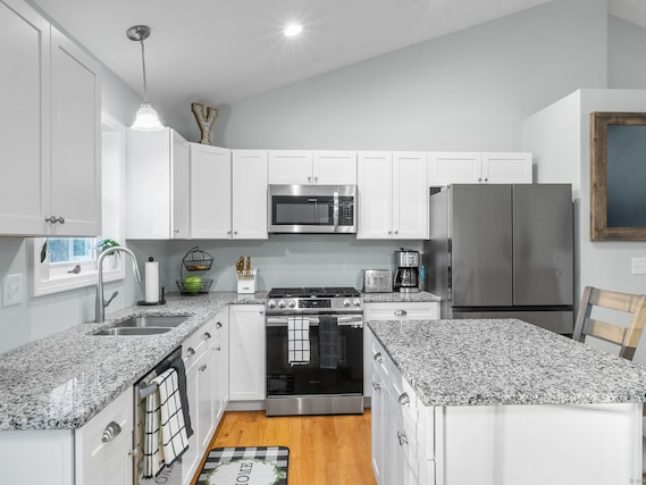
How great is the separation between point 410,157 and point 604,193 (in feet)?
4.83

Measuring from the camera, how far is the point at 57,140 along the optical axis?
5.20 ft

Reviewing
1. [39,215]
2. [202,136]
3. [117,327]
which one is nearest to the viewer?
[39,215]

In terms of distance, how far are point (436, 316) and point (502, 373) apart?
208 centimetres

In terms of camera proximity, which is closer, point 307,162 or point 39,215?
point 39,215

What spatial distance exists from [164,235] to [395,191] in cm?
189

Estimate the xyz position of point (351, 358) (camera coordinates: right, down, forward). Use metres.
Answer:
(0.22, 0.88, 3.34)

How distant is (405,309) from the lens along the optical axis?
3.45m

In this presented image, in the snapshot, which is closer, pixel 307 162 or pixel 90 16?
pixel 90 16

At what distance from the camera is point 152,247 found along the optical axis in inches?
140

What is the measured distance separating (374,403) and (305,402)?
1.24 m

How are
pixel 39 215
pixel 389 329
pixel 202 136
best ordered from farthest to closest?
1. pixel 202 136
2. pixel 389 329
3. pixel 39 215

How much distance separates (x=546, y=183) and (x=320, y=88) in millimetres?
2123

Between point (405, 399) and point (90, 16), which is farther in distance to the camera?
point (90, 16)

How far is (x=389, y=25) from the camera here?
347cm

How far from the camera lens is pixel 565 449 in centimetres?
127

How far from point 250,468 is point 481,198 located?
2.40m

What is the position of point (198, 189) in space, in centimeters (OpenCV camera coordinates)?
(-100, -43, 350)

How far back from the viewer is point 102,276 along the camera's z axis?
99.2 inches

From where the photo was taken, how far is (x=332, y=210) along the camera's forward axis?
12.0 feet

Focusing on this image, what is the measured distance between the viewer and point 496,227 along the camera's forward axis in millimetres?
3247

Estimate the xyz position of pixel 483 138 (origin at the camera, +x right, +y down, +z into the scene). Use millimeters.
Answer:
(1498, -977, 4092)

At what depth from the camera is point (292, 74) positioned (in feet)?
12.5
